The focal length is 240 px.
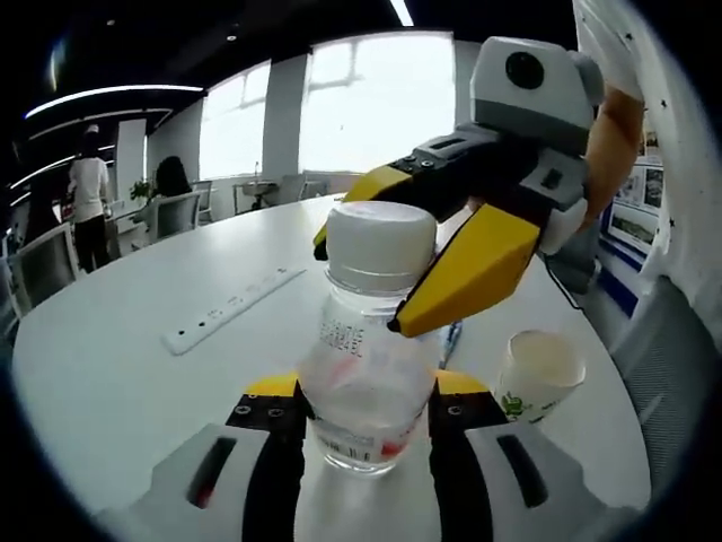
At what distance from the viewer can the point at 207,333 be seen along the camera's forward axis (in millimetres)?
250

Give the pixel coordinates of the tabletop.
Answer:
(135,373)

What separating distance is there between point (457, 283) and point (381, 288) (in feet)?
0.073

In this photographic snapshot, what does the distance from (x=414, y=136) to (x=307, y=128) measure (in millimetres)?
1323

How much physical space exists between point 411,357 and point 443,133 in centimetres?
249.6

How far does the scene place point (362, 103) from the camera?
85.41 inches

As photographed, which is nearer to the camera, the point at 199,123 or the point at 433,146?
the point at 433,146

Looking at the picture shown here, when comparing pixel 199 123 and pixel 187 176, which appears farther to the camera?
pixel 187 176

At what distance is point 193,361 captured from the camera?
20.2cm

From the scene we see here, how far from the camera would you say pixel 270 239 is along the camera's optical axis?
0.616 metres

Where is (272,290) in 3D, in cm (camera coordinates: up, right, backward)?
(-3.5, -15.5, -36.8)

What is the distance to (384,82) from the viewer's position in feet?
6.550

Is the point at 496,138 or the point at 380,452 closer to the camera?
the point at 380,452

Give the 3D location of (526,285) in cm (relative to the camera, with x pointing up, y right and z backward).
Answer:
(-3.5, 35.1, -44.0)

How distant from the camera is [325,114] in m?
2.356

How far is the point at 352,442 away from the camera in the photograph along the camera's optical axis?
3.26 inches

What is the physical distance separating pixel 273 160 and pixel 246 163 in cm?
62.2

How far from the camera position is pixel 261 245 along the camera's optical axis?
1.885ft
